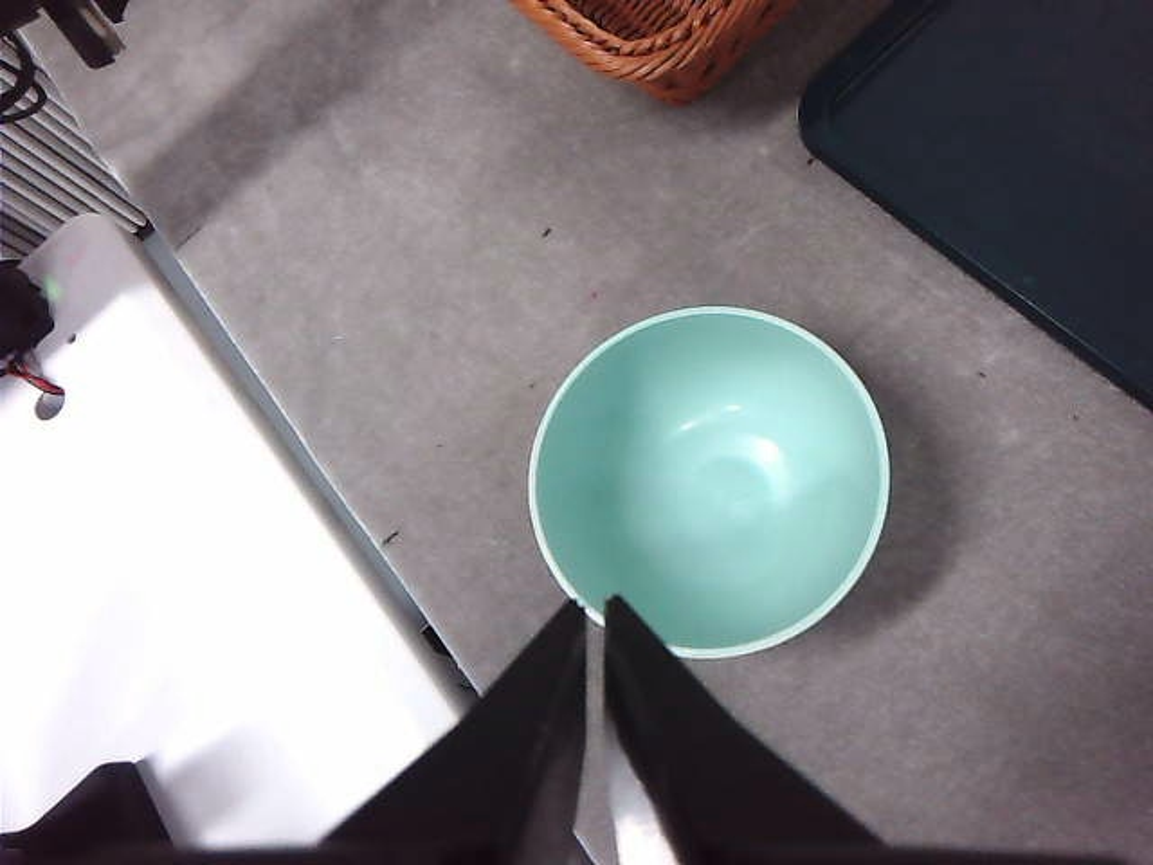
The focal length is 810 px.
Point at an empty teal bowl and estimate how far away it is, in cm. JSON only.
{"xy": [708, 476], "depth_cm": 32.5}
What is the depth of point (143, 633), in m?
0.377
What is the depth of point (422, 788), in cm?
7.4
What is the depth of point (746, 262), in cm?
34.9
